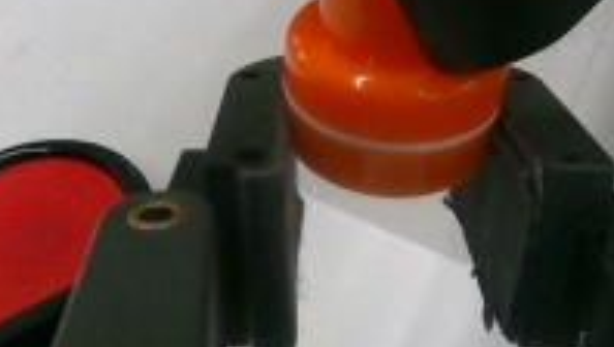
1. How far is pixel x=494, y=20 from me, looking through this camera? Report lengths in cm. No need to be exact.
7 centimetres
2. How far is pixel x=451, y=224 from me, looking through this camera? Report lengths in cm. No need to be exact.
18 centimetres
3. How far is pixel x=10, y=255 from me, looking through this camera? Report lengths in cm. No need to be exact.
18 centimetres
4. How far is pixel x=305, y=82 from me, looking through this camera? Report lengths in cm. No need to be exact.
9 centimetres
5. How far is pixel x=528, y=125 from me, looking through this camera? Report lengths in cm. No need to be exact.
9 centimetres
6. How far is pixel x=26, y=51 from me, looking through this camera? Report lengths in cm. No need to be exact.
24 centimetres
